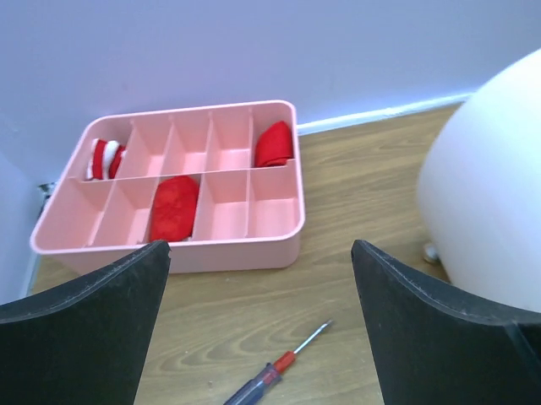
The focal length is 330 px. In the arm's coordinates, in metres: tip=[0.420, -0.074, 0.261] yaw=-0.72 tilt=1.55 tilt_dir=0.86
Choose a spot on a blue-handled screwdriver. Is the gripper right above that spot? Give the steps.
Blue-handled screwdriver: pixel (254, 390)
Where the gripper would land: (288, 369)
Gap right in the picture ≈ -0.032 m
Gap up in the picture ≈ -0.018 m
Picture right, in the arm's axes = (cos(yaw), sin(yaw)) = (cos(-0.72), sin(-0.72)) = (0.752, -0.659)
Picture up, in the arm's axes = (-sin(yaw), cos(yaw)) = (0.659, 0.752)
Move = gap right × picture right + gap up × picture up = -0.032 × (0.752, -0.659) + (-0.018) × (0.659, 0.752) = (-0.036, 0.008) m
Target = tip + move = (0.420, -0.074) + (-0.036, 0.008) = (0.384, -0.066) m
Length of the move = √((-0.036)² + 0.008²) = 0.037 m
Lined up (within 0.02 m)? 0.037 ≥ 0.02, so no
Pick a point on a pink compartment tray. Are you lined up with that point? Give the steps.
Pink compartment tray: pixel (271, 219)
Where the gripper would land: (288, 369)
Gap right in the picture ≈ -0.017 m
Gap up in the picture ≈ 0.188 m
Picture right, in the arm's axes = (cos(yaw), sin(yaw)) = (cos(-0.72), sin(-0.72)) = (0.752, -0.659)
Picture up, in the arm's axes = (-sin(yaw), cos(yaw)) = (0.659, 0.752)
Move = gap right × picture right + gap up × picture up = -0.017 × (0.752, -0.659) + 0.188 × (0.659, 0.752) = (0.111, 0.153) m
Target = tip + move = (0.420, -0.074) + (0.111, 0.153) = (0.531, 0.079) m
Length of the move = √(0.111² + 0.153²) = 0.189 m
Lined up (within 0.02 m)? 0.189 ≥ 0.02, so no
